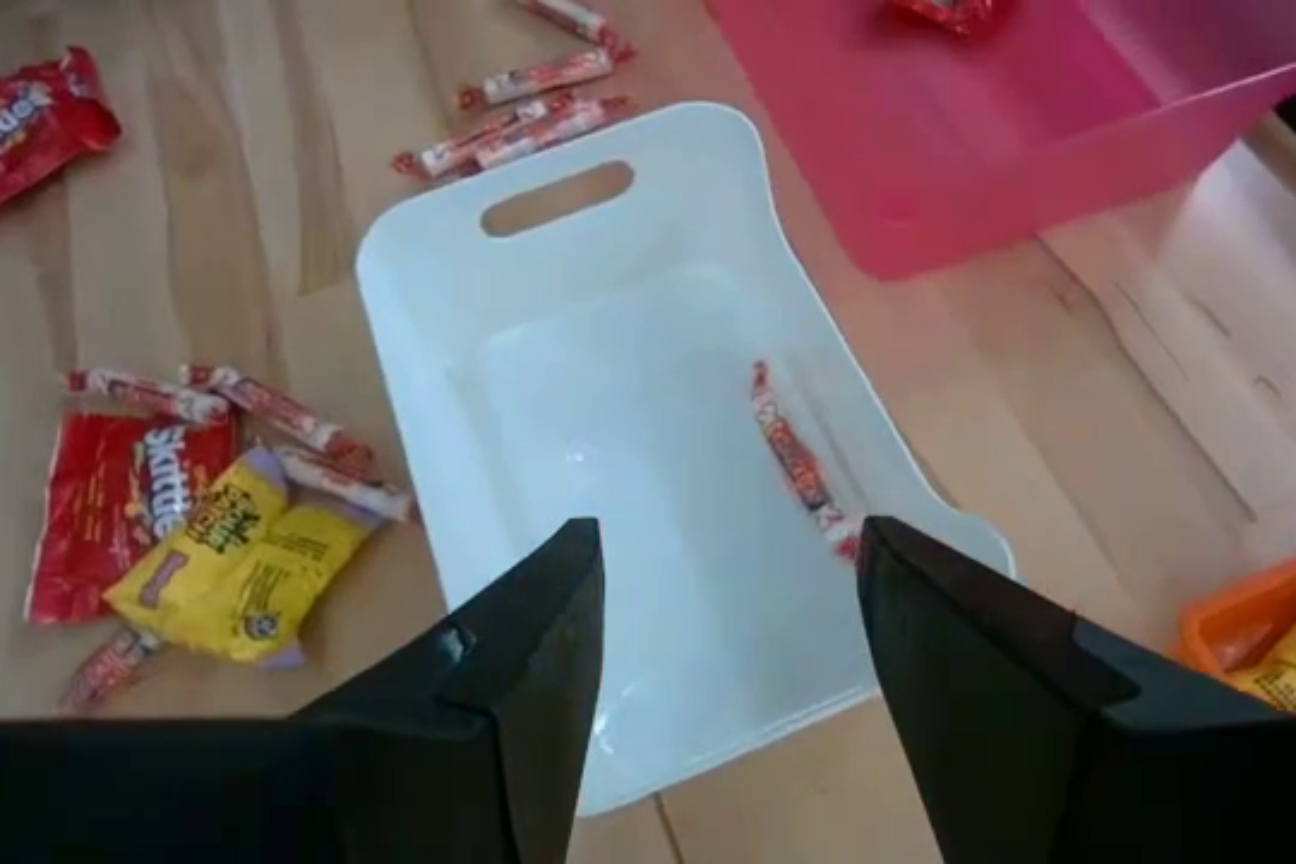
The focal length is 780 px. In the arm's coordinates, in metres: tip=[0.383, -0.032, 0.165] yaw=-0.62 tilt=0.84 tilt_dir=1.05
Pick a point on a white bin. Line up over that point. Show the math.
White bin: pixel (514, 337)
Spot straight below the gripper: (764, 712)
Gap right in the picture ≈ -0.095 m
Gap up in the picture ≈ 0.146 m
Picture right, in the arm's axes = (cos(yaw), sin(yaw)) = (cos(-0.62), sin(-0.62)) = (0.814, -0.581)
Picture up, in the arm's axes = (-sin(yaw), cos(yaw)) = (0.581, 0.814)
Move = gap right × picture right + gap up × picture up = -0.095 × (0.814, -0.581) + 0.146 × (0.581, 0.814) = (0.007, 0.174) m
Goal = tip + move = (0.383, -0.032) + (0.007, 0.174) = (0.390, 0.142) m
Length of the move = √(0.007² + 0.174²) = 0.174 m
Lined up before moving (within 0.02 m)? 0.174 ≥ 0.02, so no
